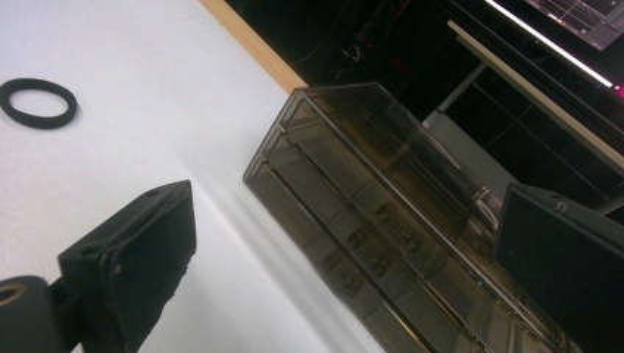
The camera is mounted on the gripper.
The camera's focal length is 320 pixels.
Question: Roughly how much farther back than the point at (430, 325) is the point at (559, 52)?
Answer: 1.001 meters.

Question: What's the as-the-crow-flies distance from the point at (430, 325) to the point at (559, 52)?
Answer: 1.449 meters.

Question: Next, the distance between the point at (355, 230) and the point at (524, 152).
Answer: 1.565 meters.

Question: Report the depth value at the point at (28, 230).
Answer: 0.179 meters.

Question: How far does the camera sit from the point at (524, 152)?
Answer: 1.465 meters.

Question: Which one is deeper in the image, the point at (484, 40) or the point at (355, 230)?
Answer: The point at (484, 40).

